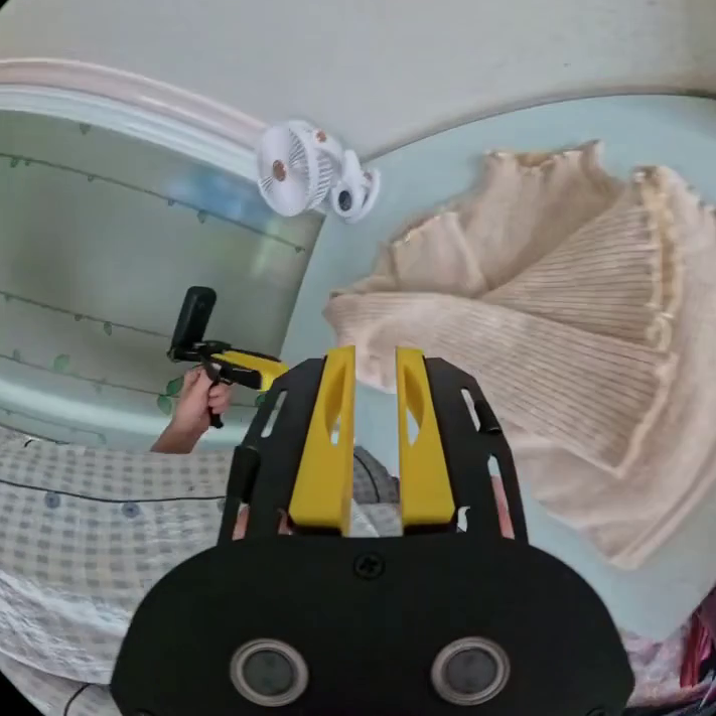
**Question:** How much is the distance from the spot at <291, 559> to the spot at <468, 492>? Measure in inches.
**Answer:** 1.7

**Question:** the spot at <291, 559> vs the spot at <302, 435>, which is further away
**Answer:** spot at <302, 435>

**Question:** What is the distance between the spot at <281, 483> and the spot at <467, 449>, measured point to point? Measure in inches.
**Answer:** 2.0

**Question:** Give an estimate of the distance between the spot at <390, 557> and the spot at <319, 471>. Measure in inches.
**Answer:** 1.2

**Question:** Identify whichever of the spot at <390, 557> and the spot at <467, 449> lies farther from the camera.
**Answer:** spot at <467, 449>

